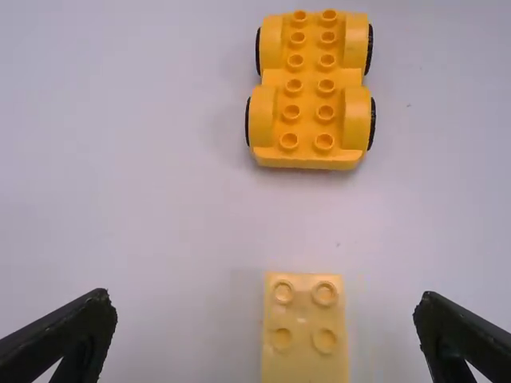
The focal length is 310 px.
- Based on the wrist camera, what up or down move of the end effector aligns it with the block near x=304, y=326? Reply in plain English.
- Around 1.0 inches down, I think.
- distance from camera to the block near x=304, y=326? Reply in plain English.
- I'd estimate 4.7 inches.
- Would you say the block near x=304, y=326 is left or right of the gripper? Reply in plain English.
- Easy: right.
